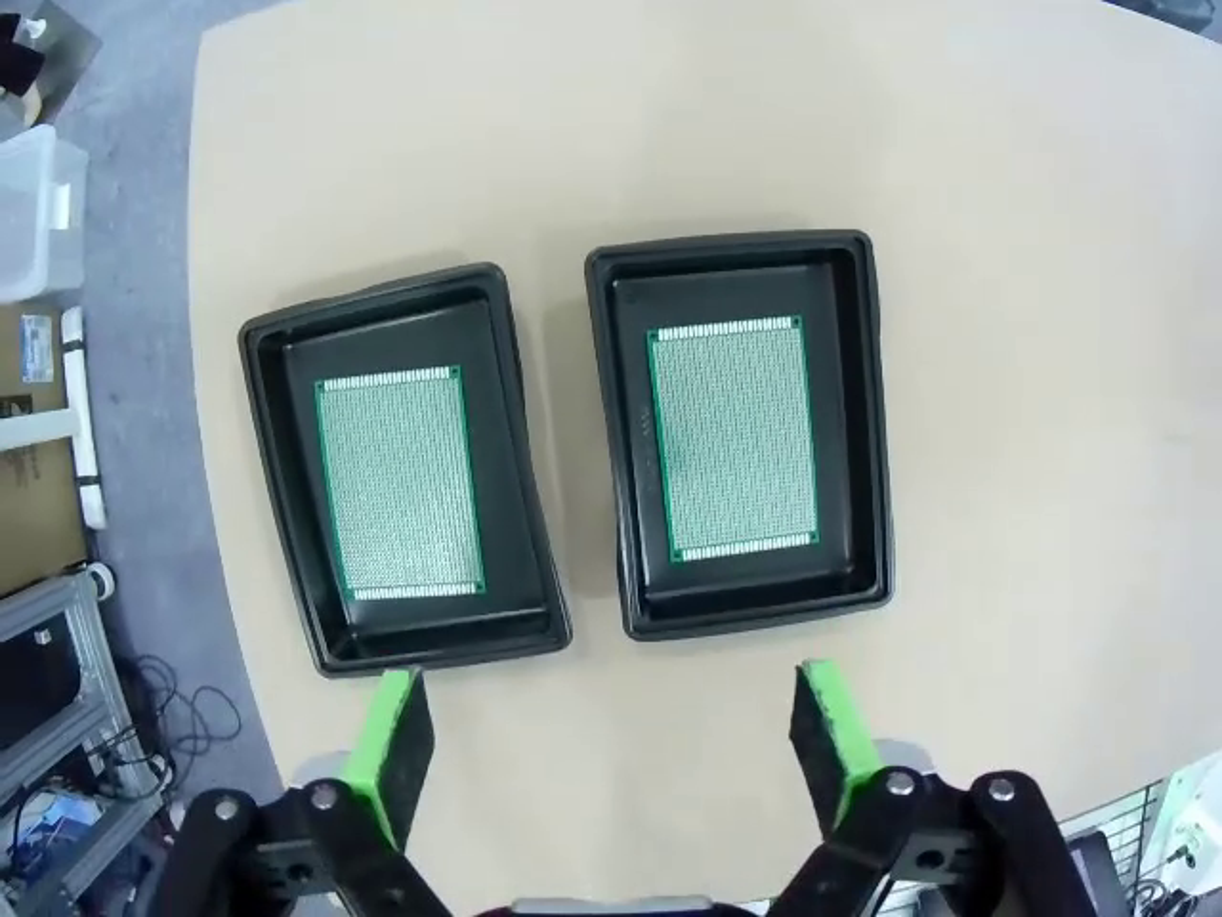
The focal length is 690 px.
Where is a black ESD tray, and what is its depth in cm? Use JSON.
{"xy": [760, 276], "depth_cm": 33.0}
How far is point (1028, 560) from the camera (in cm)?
36.0
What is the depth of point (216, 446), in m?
0.343
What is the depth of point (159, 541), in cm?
126.2
